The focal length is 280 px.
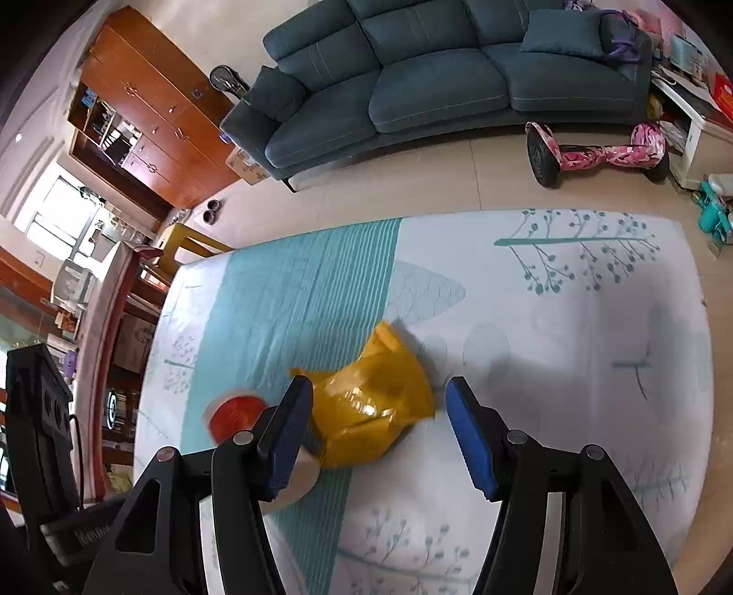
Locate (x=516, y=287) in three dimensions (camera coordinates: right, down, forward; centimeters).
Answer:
(9.7, -1.7, 18.0)

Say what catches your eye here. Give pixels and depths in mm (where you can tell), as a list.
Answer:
- pink hoverboard (600, 154)
- red cup (234, 414): 173 mm
- yellow wrapper (374, 408): 159 mm
- wooden cabinet (151, 128)
- blue sofa (412, 87): 931 mm

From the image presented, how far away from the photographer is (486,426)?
0.295 feet

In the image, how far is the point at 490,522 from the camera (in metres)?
0.13

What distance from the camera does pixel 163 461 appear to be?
61 mm

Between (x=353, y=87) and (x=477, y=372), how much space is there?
1.61m

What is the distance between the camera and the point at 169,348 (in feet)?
1.16

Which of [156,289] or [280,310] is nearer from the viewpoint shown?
[280,310]

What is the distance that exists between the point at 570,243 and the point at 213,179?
3003 mm

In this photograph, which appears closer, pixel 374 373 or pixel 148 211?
pixel 374 373

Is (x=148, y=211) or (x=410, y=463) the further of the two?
(x=148, y=211)

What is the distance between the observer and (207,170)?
2.10 m

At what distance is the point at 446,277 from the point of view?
20.6cm

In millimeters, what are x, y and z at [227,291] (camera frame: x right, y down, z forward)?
(-197, -27, 326)

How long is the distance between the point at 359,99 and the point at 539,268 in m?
1.37

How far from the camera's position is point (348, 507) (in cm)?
16.7

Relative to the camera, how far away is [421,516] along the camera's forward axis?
0.15 m

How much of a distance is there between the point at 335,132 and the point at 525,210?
49.22 inches
